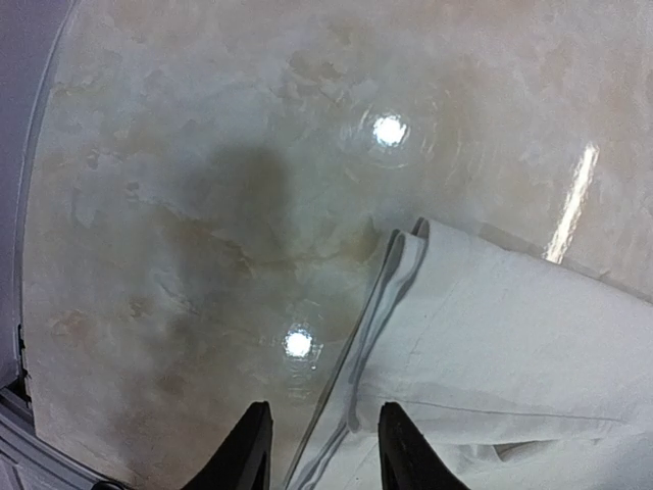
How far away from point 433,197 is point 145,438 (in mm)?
218

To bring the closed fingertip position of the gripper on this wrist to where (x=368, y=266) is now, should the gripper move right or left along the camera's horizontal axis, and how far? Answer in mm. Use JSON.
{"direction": "right", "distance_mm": 19}

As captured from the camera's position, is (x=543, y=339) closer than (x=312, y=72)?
No

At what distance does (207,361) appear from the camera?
0.530 feet

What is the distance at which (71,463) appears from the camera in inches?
7.39

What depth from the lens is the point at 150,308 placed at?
15.6 cm

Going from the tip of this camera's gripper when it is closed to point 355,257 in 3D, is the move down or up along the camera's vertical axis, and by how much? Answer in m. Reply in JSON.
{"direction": "up", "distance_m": 0.045}

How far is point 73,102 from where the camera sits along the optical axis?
133 mm

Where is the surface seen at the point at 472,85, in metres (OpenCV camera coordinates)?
(0.065, -0.068, 0.133)

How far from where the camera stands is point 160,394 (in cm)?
16.7

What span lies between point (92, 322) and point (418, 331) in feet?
0.56

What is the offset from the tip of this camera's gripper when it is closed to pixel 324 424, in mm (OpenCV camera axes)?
(0, 46, 76)

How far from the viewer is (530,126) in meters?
0.14

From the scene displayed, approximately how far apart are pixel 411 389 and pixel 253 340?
8.3 centimetres

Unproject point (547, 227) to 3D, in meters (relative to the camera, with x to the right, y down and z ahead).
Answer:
(0.110, -0.006, 0.146)

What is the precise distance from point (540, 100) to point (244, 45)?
13.7 cm

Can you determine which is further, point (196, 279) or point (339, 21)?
point (196, 279)

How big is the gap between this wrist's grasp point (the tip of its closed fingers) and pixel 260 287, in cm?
7.4

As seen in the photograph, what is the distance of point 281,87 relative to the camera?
13.4 cm

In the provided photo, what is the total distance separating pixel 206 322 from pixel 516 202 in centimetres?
15.7

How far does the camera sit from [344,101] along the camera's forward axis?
0.14 m

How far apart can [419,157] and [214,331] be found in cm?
12.3

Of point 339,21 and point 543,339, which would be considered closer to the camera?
point 339,21

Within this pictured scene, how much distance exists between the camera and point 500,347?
0.16 metres

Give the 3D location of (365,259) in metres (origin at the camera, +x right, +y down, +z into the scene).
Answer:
(0.018, 0.009, 0.150)
